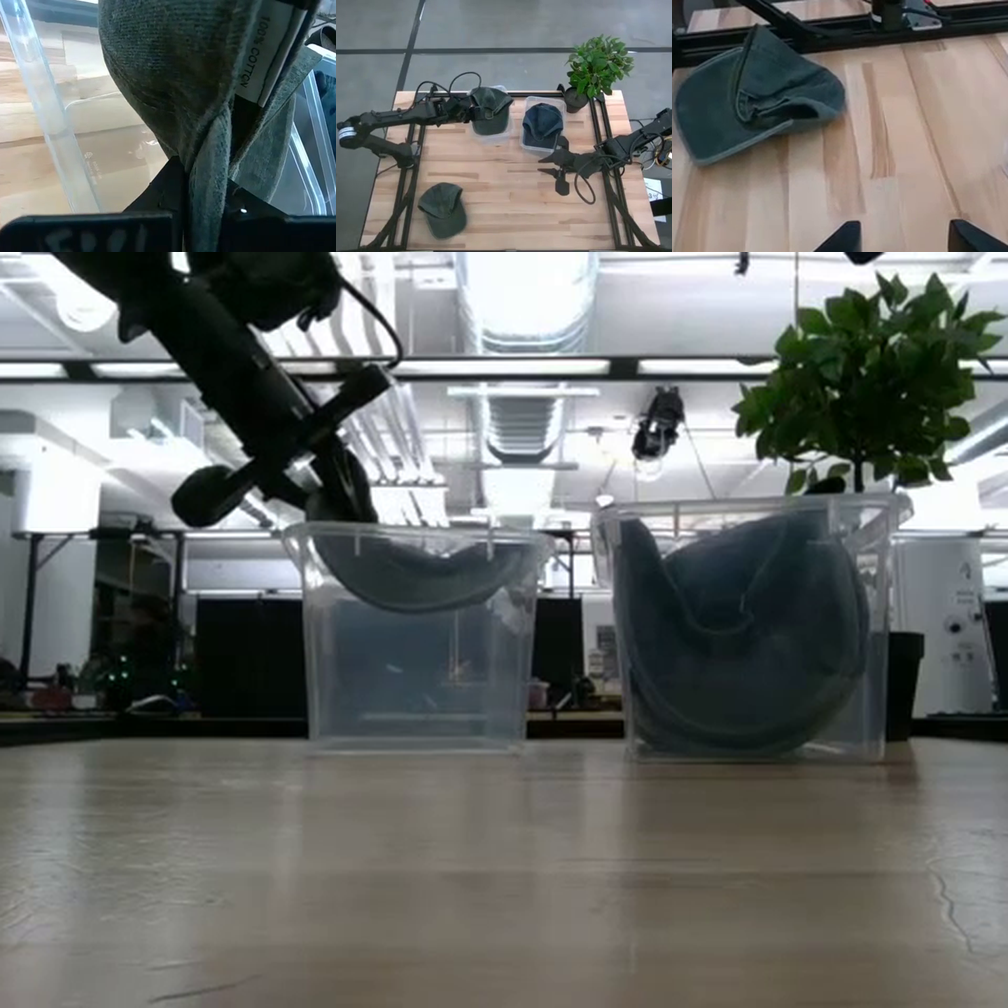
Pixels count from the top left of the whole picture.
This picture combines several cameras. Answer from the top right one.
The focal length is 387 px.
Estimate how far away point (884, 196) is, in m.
0.453
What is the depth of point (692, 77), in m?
0.522
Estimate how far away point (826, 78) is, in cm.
57.0
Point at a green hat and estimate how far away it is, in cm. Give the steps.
Pixel: (755, 104)
Endpoints: (674, 116), (819, 63)
Size in pixels = √((819 − 674)² + (116 − 63)²) = 154 px
Actual size ≈ 21.7 cm
Distance = focal length × actual size ÷ size in pixels = 387 × 21.7 ÷ 154 = 54.5 cm
